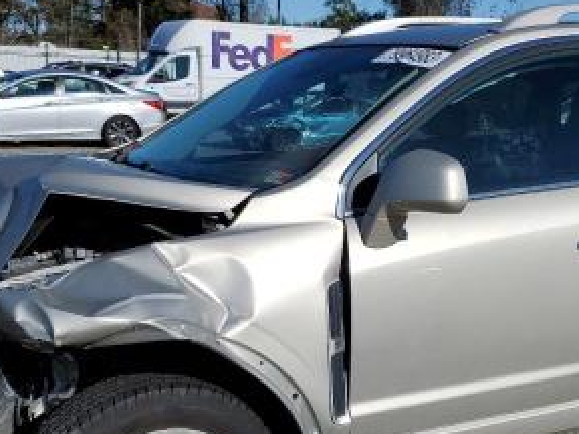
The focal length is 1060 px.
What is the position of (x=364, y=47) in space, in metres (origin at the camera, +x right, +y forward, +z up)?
(0.29, 4.22, 0.66)

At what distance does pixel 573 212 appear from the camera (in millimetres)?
3670

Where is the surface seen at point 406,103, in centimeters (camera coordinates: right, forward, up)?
(39, 353, 37)

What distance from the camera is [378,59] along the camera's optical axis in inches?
157

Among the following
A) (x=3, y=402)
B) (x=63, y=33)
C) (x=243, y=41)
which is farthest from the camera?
(x=63, y=33)

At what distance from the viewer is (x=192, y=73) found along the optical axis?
27593 mm

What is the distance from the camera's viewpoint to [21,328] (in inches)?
112

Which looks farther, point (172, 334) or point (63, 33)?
point (63, 33)

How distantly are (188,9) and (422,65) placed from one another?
5603 centimetres

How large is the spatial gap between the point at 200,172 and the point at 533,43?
128 centimetres

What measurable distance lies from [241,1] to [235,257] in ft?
173

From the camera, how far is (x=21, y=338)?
2.85 meters

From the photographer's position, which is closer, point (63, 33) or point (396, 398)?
point (396, 398)

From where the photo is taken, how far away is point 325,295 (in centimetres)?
324

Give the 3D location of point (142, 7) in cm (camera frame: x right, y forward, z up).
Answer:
(-795, 5933, 1133)

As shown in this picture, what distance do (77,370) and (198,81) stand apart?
25156 mm

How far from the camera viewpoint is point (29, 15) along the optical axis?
193ft

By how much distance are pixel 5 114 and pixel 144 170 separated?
18.2 meters

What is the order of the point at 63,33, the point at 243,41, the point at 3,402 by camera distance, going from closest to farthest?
1. the point at 3,402
2. the point at 243,41
3. the point at 63,33

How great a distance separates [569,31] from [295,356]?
1.68 metres

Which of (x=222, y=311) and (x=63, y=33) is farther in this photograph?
(x=63, y=33)

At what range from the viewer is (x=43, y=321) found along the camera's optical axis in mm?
2853

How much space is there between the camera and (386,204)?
10.6ft
